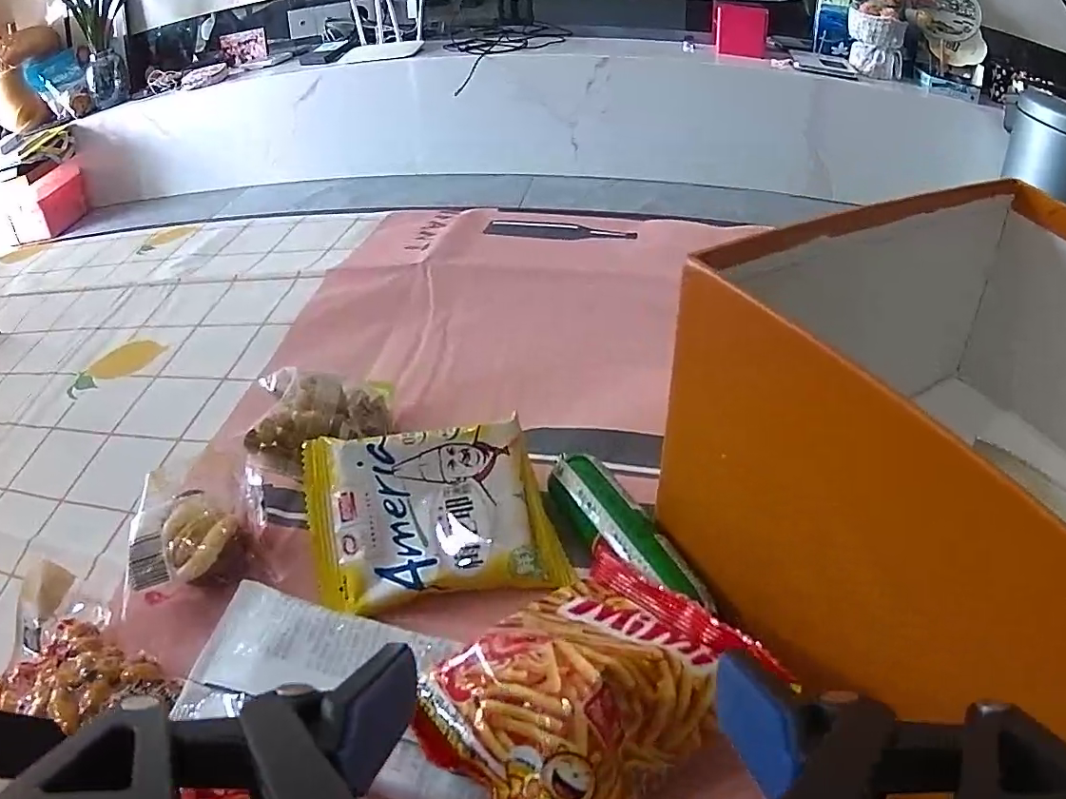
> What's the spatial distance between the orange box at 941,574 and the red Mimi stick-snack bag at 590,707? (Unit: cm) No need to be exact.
about 9 cm
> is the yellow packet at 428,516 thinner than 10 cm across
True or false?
true
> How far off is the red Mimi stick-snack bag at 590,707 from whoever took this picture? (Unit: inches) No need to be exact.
about 6 in
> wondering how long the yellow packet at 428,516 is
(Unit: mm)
about 82 mm
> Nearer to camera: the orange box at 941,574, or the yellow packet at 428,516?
the orange box
